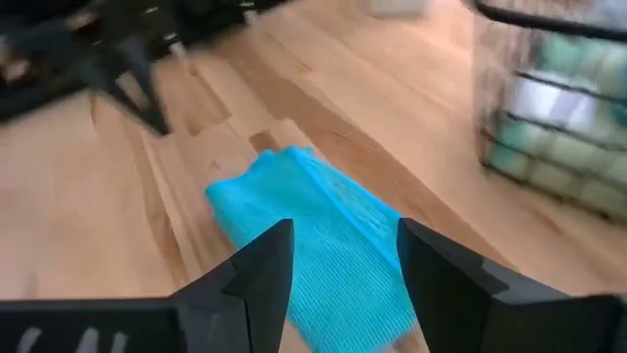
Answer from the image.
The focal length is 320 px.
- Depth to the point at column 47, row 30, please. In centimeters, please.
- 15.4 centimeters
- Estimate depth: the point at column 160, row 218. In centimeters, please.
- 24.5 centimeters
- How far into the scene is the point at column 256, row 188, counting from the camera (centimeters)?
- 23.0 centimeters
